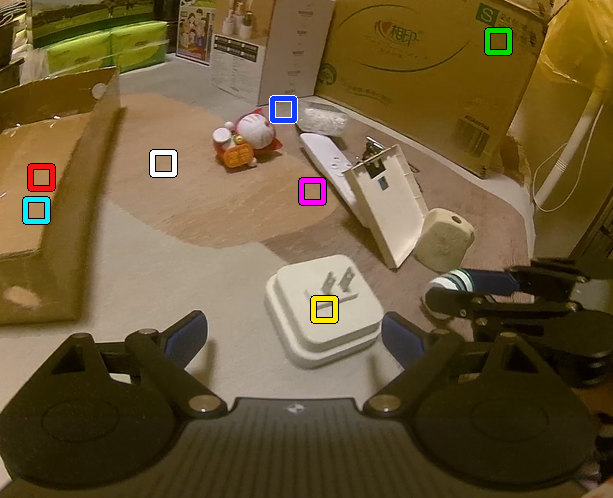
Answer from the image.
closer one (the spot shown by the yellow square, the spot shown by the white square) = The spot shown by the yellow square
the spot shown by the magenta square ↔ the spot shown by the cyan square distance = 10.5 inches
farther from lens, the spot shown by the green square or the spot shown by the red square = The spot shown by the green square
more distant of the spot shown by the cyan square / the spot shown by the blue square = The spot shown by the blue square
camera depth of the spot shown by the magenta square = 11.5 inches
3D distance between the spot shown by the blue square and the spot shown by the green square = 13.1 inches
